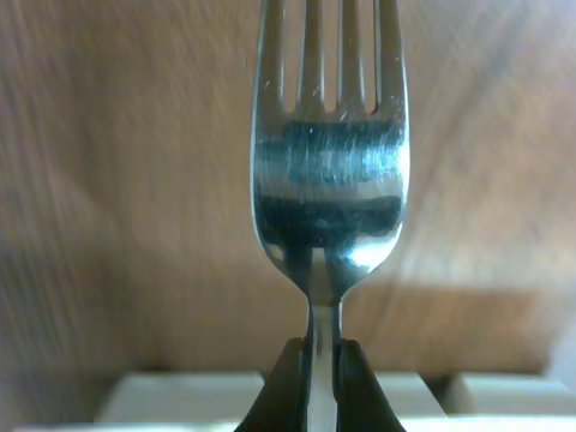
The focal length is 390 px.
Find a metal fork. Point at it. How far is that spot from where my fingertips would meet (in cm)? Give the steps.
Where the fingertips would meet: at (319, 357), depth ≈ 9.5 cm
Metal fork: at (330, 156), depth ≈ 7.9 cm
Forward = object depth − fingertip depth = 7.9 − 9.5 = -1.6 cm
Right of the fingertips ≈ 0.2 cm
Down from the fingertips ≈ -4.7 cm
Total distance = √(forward² + right² + down²) = √((-1.6)² + 0.2² + (-4.7)²) = 5.0 cm
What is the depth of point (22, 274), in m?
0.178
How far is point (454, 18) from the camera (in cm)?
13.7
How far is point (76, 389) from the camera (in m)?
0.227
